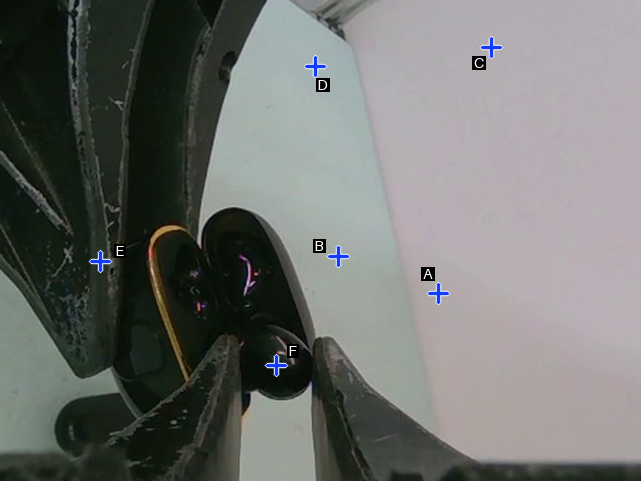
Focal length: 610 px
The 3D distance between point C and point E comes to 78.6 centimeters.
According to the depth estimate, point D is 84.4 centimeters from the camera.
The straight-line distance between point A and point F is 68.9 centimeters.
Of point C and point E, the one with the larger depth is point C.
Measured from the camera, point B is 72.3 centimeters away.
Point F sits 13.8 centimeters from the camera.
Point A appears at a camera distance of 80.6 centimeters.
